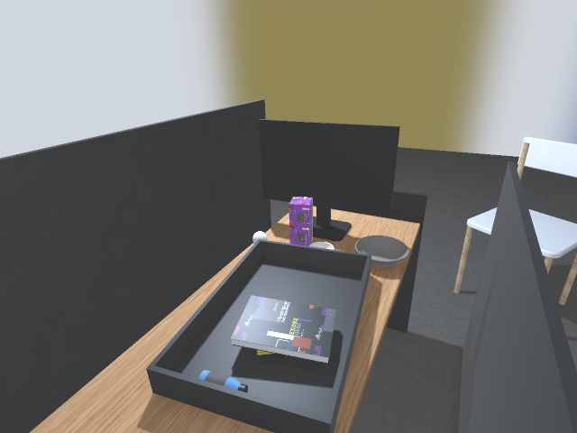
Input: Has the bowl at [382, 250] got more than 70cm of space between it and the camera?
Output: Yes
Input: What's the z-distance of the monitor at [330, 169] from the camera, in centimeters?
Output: 135.0cm or so.
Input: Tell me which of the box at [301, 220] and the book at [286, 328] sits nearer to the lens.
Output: The book, I think.
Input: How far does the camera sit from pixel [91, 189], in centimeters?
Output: Its depth is about 92.5cm.
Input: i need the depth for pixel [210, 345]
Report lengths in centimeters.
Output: 89.4cm from the camera.
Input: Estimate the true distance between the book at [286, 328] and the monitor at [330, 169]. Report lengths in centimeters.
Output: Estimated: 69.2cm.
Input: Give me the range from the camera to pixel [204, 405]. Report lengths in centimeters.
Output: I'd say 72.7cm.
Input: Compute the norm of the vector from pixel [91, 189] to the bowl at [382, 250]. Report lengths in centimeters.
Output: The distance is about 96.4cm.
